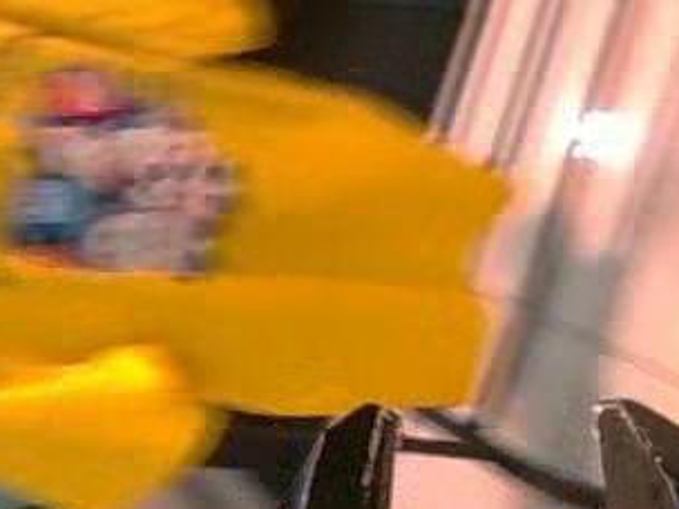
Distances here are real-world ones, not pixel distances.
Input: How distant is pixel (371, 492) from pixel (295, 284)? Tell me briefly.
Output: Straight-line distance, pixel (295, 284) to pixel (371, 492): 0.638 meters.
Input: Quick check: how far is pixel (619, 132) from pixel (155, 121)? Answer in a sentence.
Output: The segment joining pixel (619, 132) and pixel (155, 121) has a length of 0.575 meters.
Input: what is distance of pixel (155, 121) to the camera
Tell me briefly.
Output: By my estimate, pixel (155, 121) is 0.668 meters from the camera.
